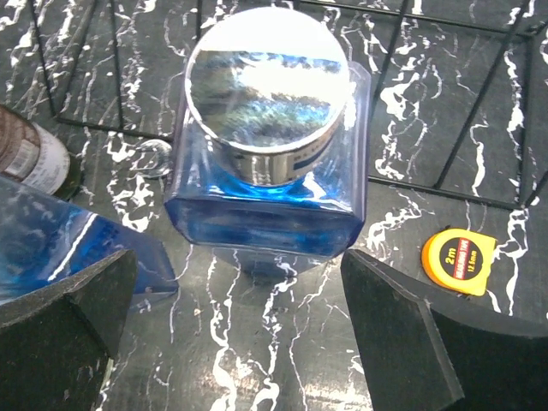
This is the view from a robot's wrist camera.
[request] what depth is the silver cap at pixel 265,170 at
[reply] around 8.5 cm
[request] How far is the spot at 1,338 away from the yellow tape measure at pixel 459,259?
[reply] around 36.7 cm
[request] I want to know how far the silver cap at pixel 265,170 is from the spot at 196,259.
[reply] around 30.5 cm
